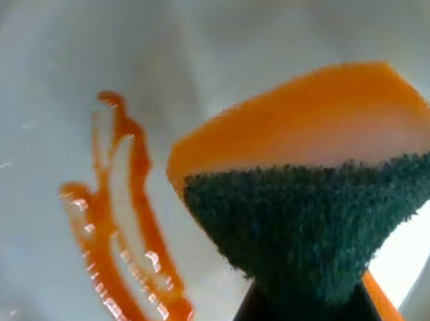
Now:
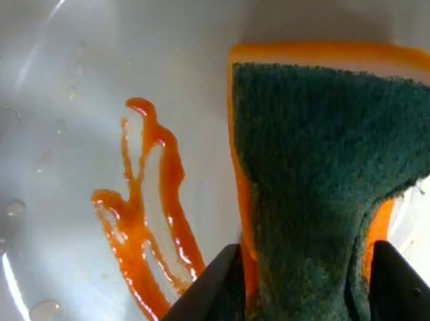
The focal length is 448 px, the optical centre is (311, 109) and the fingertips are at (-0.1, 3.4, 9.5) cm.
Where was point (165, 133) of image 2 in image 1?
[134, 126]
